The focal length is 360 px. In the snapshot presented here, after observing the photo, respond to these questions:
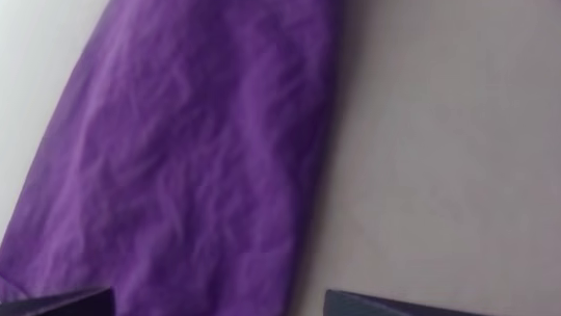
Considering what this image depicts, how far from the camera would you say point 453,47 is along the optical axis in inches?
7.40

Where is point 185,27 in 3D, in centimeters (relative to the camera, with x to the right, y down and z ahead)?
(-5.4, -8.0, 20.0)

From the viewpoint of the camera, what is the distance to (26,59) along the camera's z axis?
0.279m

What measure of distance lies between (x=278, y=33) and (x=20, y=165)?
24.0 centimetres

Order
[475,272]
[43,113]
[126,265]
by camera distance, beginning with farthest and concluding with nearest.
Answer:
1. [43,113]
2. [126,265]
3. [475,272]

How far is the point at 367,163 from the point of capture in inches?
7.30

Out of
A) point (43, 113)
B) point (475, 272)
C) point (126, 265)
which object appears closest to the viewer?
point (475, 272)

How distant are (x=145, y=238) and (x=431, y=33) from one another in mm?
208

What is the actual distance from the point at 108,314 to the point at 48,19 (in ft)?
1.060

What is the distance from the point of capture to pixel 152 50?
204 mm

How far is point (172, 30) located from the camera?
0.201m

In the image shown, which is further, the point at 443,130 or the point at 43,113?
the point at 43,113

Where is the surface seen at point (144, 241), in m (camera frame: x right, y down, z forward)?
(-0.078, 0.048, 0.192)

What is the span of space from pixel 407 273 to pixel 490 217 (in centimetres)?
5.5

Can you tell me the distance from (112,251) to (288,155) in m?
0.120

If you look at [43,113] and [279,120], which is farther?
[43,113]

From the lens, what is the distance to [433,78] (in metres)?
0.187

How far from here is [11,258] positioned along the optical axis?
0.711 feet

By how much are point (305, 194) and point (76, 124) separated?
170 mm

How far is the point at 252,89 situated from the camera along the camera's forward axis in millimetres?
194

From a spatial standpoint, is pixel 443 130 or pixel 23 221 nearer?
pixel 443 130

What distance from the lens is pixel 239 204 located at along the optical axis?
18.7 cm

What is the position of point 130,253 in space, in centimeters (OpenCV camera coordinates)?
(-8.8, 5.5, 19.3)
